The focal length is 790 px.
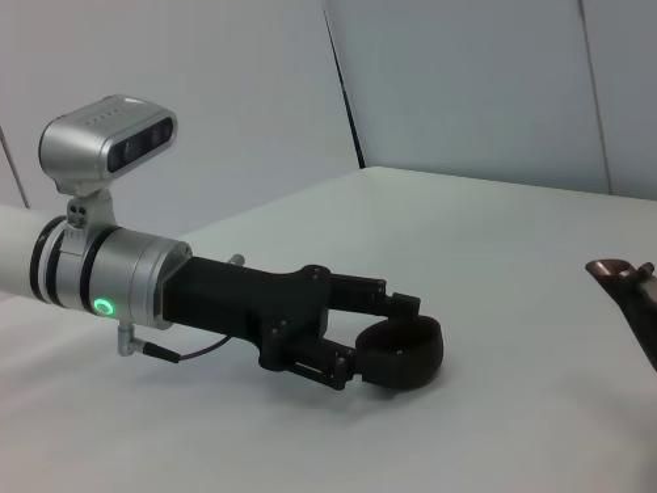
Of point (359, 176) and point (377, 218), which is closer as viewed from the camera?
point (377, 218)

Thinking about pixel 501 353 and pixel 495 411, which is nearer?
pixel 495 411

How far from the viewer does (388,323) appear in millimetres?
479

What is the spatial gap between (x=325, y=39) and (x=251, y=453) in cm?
64.9

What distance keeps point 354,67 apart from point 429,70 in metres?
0.14

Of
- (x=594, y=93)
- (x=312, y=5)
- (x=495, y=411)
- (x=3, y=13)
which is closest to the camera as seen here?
(x=495, y=411)

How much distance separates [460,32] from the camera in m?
0.79

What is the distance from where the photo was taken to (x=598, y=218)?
2.129 ft

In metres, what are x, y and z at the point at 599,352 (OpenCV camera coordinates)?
(0.152, 0.059, 0.448)

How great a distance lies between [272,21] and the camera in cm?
92.8

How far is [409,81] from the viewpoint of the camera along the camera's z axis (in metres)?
0.89

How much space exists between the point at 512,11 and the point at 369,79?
26.0 cm

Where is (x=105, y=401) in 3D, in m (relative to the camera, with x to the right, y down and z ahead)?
(-0.149, 0.104, 0.540)

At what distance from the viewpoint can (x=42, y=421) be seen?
536 mm

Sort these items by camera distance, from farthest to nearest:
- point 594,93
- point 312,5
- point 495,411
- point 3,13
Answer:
point 312,5, point 3,13, point 594,93, point 495,411

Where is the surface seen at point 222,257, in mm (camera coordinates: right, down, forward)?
(-107, 11, 797)

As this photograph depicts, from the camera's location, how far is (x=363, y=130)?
3.312 ft

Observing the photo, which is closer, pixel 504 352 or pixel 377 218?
pixel 504 352

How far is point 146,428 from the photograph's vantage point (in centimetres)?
49.1

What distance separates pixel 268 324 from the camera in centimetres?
44.8

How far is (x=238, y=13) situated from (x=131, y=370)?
19.01 inches

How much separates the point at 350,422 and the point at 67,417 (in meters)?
0.21

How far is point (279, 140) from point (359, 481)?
2.061ft
